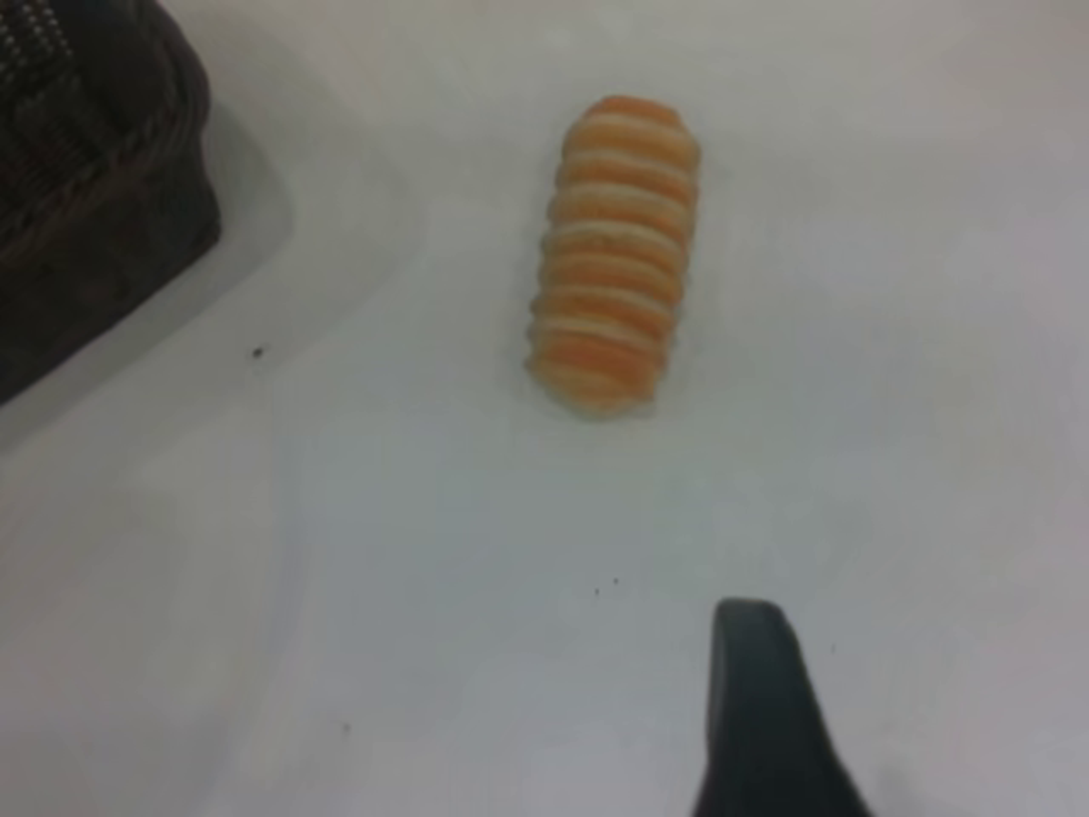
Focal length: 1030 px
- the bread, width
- approximately 6.2 cm
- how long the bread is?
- approximately 14.4 cm
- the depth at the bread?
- approximately 42.4 cm
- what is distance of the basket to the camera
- approximately 39.9 cm
